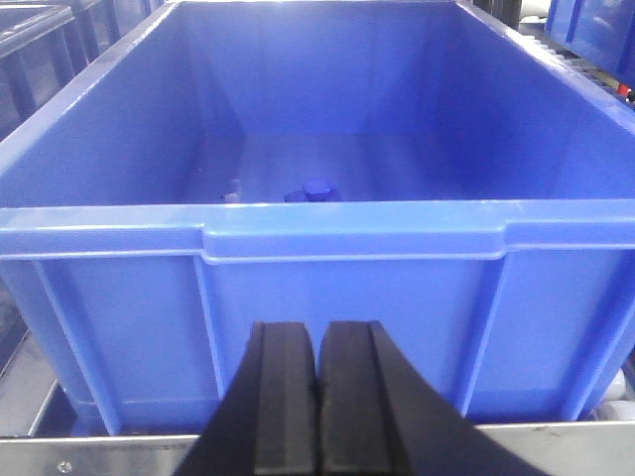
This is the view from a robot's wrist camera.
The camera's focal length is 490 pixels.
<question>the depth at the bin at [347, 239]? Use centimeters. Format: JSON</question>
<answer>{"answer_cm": 19.2}</answer>
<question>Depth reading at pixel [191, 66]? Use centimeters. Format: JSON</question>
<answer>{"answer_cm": 58.3}</answer>
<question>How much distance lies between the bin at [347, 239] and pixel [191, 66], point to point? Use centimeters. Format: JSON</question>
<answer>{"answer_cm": 46.4}</answer>
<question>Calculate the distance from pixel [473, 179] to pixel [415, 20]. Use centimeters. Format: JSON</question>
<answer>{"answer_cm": 21.4}</answer>
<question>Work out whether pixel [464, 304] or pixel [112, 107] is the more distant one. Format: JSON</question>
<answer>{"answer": "pixel [112, 107]"}</answer>
